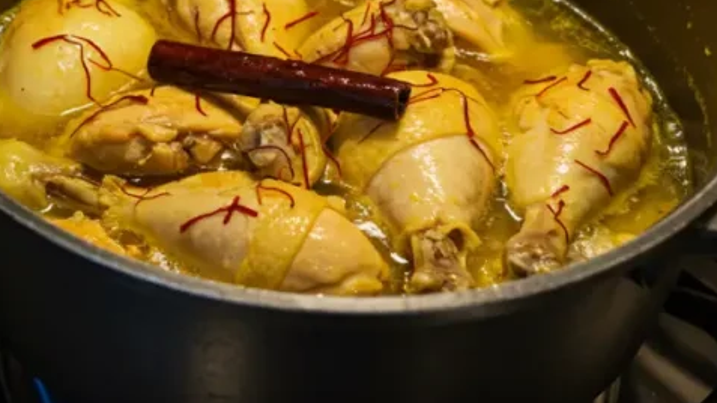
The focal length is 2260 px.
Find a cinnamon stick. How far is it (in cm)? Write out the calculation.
Location: (277, 80)
Endpoints: (148, 57), (406, 101)
Span in pixels = √((406 − 148)² + (101 − 57)²) = 262 px
Real span ≈ 8.8 cm
Distance = focal length × real span ÷ span in pixels = 2260 × 8.8 ÷ 262 = 75.9 cm
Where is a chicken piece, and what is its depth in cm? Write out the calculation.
Location: (250, 233)
Endpoints: (102, 196), (385, 263)
Span in pixels = √((385 − 102)² + (263 − 196)²) = 291 px
Real span ≈ 9.3 cm
Distance = focal length × real span ÷ span in pixels = 2260 × 9.3 ÷ 291 = 72.2 cm
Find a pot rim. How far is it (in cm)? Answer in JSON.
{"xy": [305, 301], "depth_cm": 62.4}
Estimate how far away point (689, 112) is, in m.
0.814
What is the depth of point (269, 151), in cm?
75.8
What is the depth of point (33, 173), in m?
0.779
